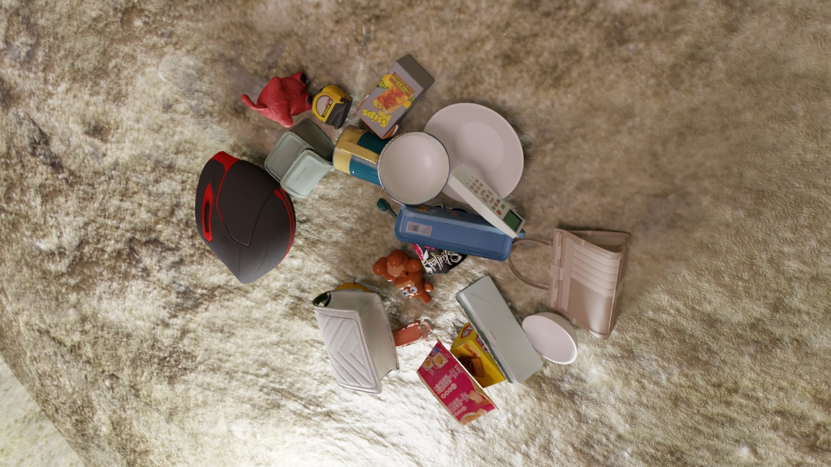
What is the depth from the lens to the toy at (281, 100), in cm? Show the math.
Edges: (247, 107), (305, 74)
Physical size parallel to the image plane ≈ 11.5 cm
Apparent size = sqrt((305 - 247)^2 + (107 - 74)^2) = 67 px
Focal length ≈ 600 px
Depth = focal length * physical size / apparent size = 600 * 11.5 / 67 = 103.0 cm
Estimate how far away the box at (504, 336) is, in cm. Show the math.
Edges: (471, 284), (529, 377)
Physical size parallel to the image plane ≈ 20.0 cm
Apparent size = sqrt((529 - 471)^2 + (377 - 284)^2) = 110 px
Depth = focal length * physical size / apparent size = 600 * 20.0 / 110 = 109.1 cm
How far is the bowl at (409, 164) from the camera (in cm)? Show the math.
Edges: (377, 168), (450, 168)
Physical size parallel to the image plane ≈ 11.8 cm
Apparent size = 450 - 377 = 73 px
Depth = focal length * physical size / apparent size = 600 * 11.8 / 73 = 97.0 cm
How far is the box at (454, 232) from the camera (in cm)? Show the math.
Edges: (395, 219), (513, 242)
Physical size parallel to the image plane ≈ 19.8 cm
Apparent size = sqrt((513 - 395)^2 + (242 - 219)^2) = 120 px
Depth = focal length * physical size / apparent size = 600 * 19.8 / 120 = 99.0 cm
